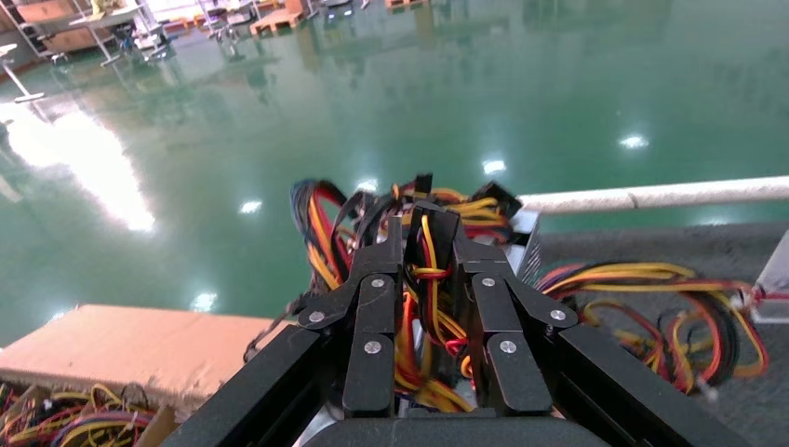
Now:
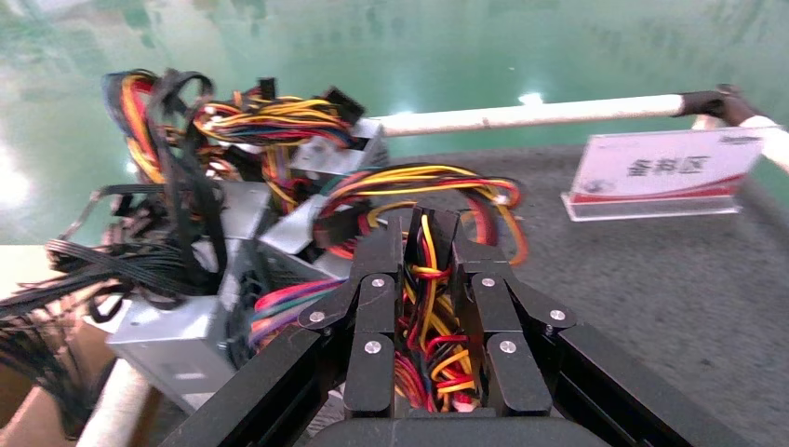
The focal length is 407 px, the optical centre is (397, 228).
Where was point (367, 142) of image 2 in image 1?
[528, 238]
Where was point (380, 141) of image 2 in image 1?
[536, 233]
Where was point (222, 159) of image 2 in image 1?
hidden
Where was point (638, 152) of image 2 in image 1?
out of view
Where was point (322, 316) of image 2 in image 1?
on the gripper
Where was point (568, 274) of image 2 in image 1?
[761, 395]
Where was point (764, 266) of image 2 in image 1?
out of view
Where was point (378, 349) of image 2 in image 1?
on the gripper
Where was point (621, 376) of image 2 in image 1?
on the gripper
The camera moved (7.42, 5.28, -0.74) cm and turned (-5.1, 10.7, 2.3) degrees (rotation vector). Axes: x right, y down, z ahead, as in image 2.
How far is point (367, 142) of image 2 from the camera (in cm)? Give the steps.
Same point in image 1: (528, 238)
Lens distortion: small
Corrected for the turn = (528, 238) rotated by (5.1, -10.7, -2.3) degrees = (448, 198)
Disparity in x = 448 - 367 = 81 px
Pixels from centre = 448 - 397 = 51 px
Depth = (focal length * move right - pixels from centre * move ahead) / disparity = (407 * 7.42 - 51 * (-0.74)) / 81 = (3019.94 - (-37.74)) / 81 = 3057.68 / 81 = 37.7 cm
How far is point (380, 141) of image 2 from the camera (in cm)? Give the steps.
Same point in image 1: (536, 233)
Lens distortion: small
Corrected for the turn = (536, 233) rotated by (5.1, -10.7, -2.3) degrees = (455, 193)
Disparity in x = 455 - 380 = 75 px
Pixels from centre = 455 - 397 = 58 px
Depth = (focal length * move right - pixels from centre * move ahead) / disparity = (407 * 7.42 - 58 * (-0.74)) / 75 = (3019.94 - (-42.92)) / 75 = 3062.86 / 75 = 40.8 cm
